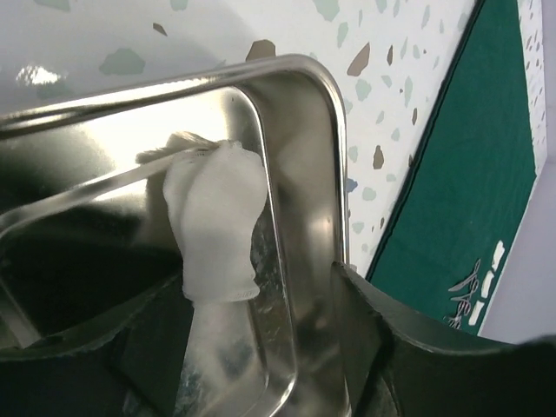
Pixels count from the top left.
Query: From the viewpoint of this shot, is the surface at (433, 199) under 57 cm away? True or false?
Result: true
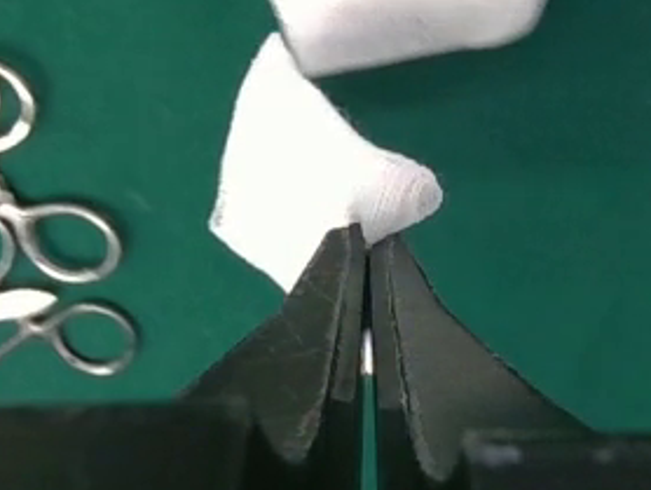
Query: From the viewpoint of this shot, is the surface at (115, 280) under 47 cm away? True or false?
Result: true
